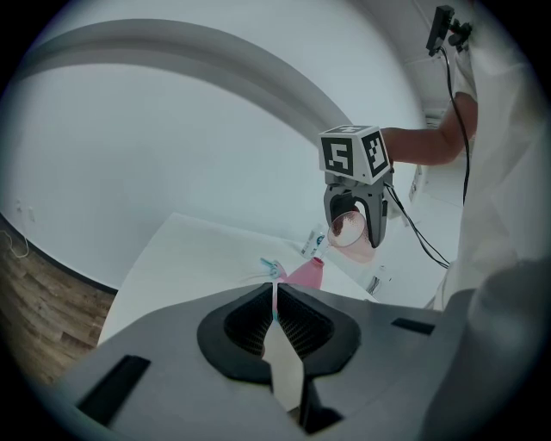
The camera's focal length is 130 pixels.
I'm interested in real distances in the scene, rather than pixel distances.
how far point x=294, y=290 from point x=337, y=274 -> about 0.585 m
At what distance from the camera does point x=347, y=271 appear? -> about 1.340 m
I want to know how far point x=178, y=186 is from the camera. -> about 0.463 m
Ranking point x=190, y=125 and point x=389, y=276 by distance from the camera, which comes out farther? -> point x=389, y=276
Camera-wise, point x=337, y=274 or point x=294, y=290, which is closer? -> point x=294, y=290
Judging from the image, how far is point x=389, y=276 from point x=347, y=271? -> about 0.981 m
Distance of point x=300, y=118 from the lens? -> about 0.557 m
